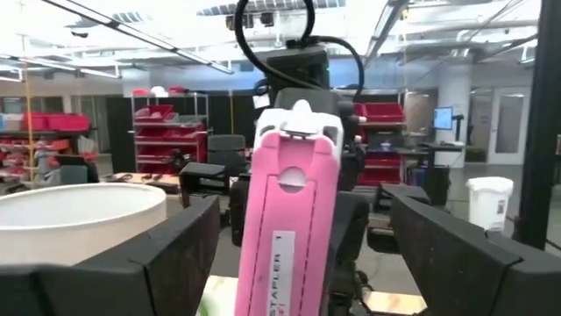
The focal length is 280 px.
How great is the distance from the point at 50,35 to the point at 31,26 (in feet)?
0.914

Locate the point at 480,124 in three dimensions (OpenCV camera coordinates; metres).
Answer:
(3.467, -0.640, 4.923)

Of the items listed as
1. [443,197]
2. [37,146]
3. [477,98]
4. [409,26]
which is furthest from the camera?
[477,98]

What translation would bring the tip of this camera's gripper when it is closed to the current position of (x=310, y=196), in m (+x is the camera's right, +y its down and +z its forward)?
(0.001, -0.004, 0.008)

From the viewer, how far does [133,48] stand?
5.224 metres

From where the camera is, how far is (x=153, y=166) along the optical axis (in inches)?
175.21

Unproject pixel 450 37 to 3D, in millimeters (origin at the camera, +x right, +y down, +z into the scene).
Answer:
(2783, -2052, 4675)

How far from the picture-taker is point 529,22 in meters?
4.339

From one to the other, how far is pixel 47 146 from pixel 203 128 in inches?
117.04

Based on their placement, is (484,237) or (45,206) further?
(45,206)

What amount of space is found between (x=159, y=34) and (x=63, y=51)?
199.2 cm

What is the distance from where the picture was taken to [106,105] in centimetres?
499.8

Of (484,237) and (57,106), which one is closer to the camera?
(484,237)

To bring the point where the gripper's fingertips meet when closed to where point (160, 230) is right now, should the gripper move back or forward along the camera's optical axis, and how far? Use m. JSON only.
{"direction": "back", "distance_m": 0.034}

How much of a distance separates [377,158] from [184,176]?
4.649 meters

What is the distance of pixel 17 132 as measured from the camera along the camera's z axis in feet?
7.918

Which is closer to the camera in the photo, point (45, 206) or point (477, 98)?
point (45, 206)

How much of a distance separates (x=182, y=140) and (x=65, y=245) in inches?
182.18

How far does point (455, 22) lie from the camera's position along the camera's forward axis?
434.7cm

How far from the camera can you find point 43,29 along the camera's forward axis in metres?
4.405

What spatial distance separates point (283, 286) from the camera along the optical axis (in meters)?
0.119

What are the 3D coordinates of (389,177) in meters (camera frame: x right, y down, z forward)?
(1.720, 0.272, 4.563)

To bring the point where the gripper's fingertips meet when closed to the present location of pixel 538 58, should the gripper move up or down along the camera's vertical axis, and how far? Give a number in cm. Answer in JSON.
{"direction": "up", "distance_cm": 19.9}

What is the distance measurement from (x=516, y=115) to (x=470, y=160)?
3.609 ft

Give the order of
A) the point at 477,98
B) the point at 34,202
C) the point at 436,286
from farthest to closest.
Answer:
the point at 477,98
the point at 34,202
the point at 436,286

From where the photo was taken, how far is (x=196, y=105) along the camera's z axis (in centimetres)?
535.8

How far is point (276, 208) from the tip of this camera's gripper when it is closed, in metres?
0.015
